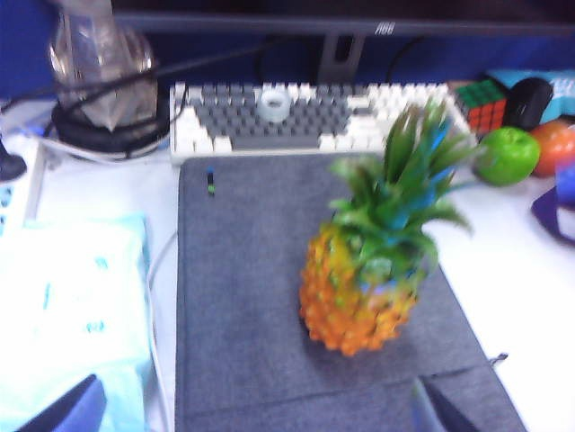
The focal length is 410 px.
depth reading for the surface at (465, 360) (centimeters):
36.8
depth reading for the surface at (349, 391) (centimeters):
33.8
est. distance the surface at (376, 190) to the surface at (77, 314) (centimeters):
25.1
